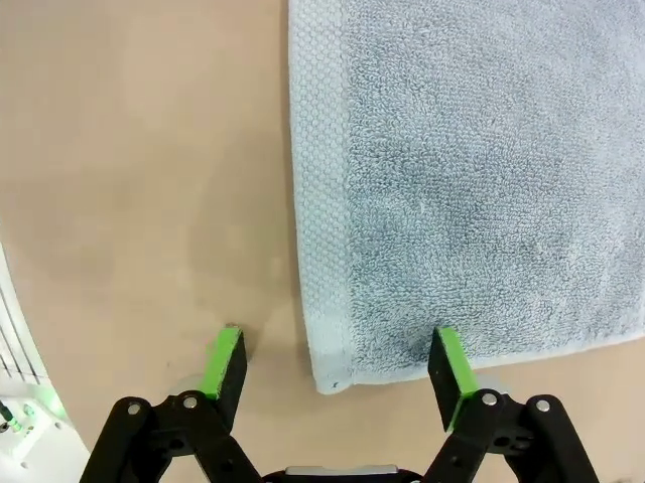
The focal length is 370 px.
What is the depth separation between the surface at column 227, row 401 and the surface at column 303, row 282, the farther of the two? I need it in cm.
About 3.3 cm.
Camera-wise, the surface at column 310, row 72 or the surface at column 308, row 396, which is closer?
The surface at column 310, row 72.
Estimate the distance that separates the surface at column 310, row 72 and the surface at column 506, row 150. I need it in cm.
About 7.7 cm.
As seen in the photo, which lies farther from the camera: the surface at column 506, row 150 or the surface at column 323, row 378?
The surface at column 323, row 378.
